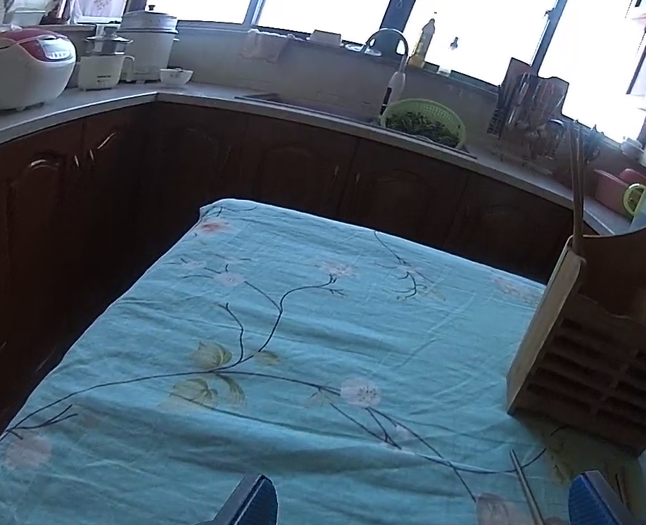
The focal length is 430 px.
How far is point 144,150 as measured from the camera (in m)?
1.373

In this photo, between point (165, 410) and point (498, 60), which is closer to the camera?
point (165, 410)

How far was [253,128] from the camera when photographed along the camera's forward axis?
1307mm

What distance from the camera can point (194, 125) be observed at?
52.01 inches

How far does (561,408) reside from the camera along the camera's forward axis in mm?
324

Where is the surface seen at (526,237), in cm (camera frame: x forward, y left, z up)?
(131.6, -64.1, 9.9)

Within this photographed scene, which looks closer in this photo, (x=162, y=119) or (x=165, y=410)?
(x=165, y=410)

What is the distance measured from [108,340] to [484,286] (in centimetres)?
45.3

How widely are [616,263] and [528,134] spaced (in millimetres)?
1516

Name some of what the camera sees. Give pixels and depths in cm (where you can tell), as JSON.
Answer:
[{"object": "green colander", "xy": [423, 122], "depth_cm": 152.5}, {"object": "wooden utensil holder", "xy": [613, 365], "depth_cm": 29.5}, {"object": "rice cooker", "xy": [19, 70]}, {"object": "teal floral tablecloth", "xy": [276, 386], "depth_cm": 31.9}]

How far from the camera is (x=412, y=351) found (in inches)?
15.48

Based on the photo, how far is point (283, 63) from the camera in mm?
1757

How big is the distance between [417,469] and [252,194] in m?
1.204

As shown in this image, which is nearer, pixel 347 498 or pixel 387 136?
pixel 347 498

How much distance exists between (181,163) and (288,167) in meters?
0.356

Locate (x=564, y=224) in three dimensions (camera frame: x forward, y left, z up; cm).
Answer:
(127.7, -75.8, 15.3)

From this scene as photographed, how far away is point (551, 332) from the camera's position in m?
0.309

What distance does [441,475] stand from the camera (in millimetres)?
266
